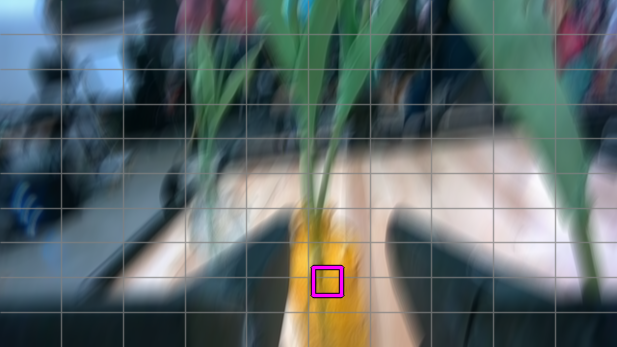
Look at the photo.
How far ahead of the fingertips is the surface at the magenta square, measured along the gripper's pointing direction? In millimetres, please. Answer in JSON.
{"value_mm": 94}

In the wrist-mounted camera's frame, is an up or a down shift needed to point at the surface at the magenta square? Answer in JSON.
{"value": "down"}

